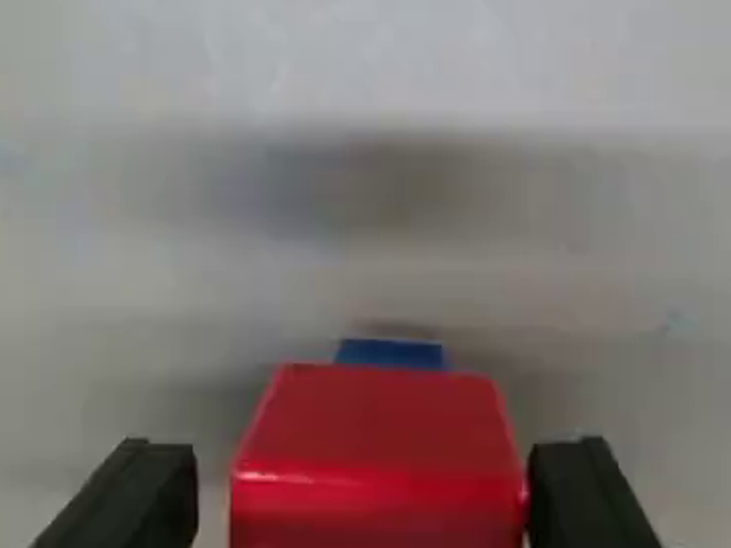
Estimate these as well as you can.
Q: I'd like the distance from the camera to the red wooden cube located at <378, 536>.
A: approximately 5.1 inches
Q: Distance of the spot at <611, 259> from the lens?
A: approximately 8.9 inches
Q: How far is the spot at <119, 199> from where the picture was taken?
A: approximately 9.1 inches
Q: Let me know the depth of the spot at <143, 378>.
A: approximately 9.5 inches
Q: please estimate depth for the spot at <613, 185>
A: approximately 8.8 inches
